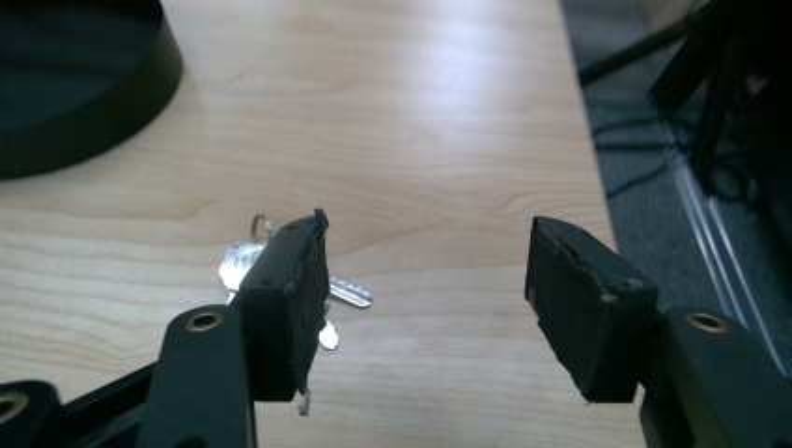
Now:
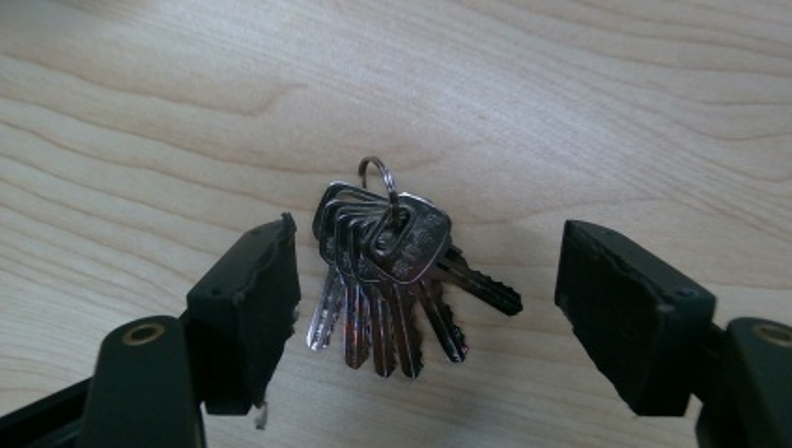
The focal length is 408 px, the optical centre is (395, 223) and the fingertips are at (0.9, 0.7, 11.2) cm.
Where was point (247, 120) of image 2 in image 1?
[180, 221]
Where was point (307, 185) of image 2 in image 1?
[218, 250]
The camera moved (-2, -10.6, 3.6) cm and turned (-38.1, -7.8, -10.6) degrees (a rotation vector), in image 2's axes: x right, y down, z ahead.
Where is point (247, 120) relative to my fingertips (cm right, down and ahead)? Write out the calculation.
In image 1: (180, 221)
Lens distortion: small
Without the rotation = (180, 221) rotated by (38.1, 7.8, 10.6) degrees = (230, -137)
Parallax in y = -137 - 120 = -257 px
Pixels from centre = -137 - 223 = -360 px
Depth = (focal length * move down - pixels from centre * move ahead) / parallax = (408 * (-10.6) - (-360) * 3.6) / (-257) = (-4324.8 - (-1296)) / (-257) = -3028.8 / (-257) = 11.8 cm
Right of the camera = (x - centre x) * depth / focal length = (247 - 395) * 11.8 / 408 = -4.3 cm
Down from the camera = (y - centre y) * depth / focal length = (120 - 223) * 11.8 / 408 = -3.0 cm
Offset = (right, down, depth) - fingertips = (-4.3, -3.0, 11.8) - (0.9, 0.7, 11.2) = (-5.2, -3.7, 0.6) cm
Between the fingers? no
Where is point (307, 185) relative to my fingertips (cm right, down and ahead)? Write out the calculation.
In image 1: (218, 250)
Lens distortion: small
Without the rotation = (218, 250) rotated by (38.1, 7.8, 10.6) degrees = (276, -85)
Parallax in y = -85 - 185 = -270 px
Pixels from centre = -85 - 223 = -308 px
Depth = (focal length * move down - pixels from centre * move ahead) / parallax = (408 * (-10.6) - (-308) * 3.6) / (-270) = (-4324.8 - (-1108.8)) / (-270) = -3216 / (-270) = 11.9 cm
Right of the camera = (x - centre x) * depth / focal length = (307 - 395) * 11.9 / 408 = -2.6 cm
Down from the camera = (y - centre y) * depth / focal length = (185 - 223) * 11.9 / 408 = -1.1 cm
Offset = (right, down, depth) - fingertips = (-2.6, -1.1, 11.9) - (0.9, 0.7, 11.2) = (-3.5, -1.8, 0.7) cm
Between the fingers? maybe
